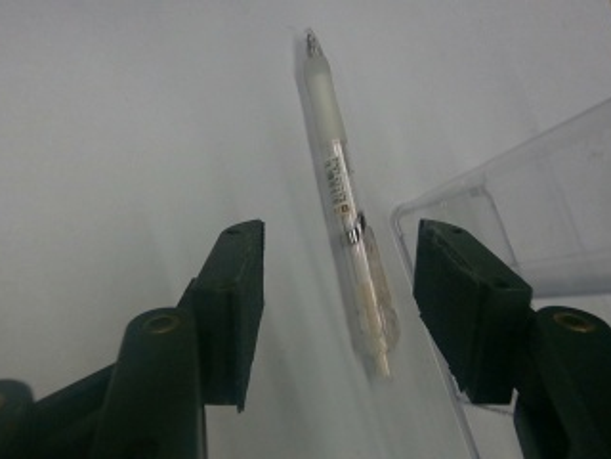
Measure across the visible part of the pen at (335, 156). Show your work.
True size ~ 14.4 cm
Endpoints: (306, 38), (390, 374)
Size in pixels = sqrt((390 - 306)**2 + (374 - 38)**2) = 346 px
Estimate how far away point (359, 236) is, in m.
0.161
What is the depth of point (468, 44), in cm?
21.8
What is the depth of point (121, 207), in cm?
14.7
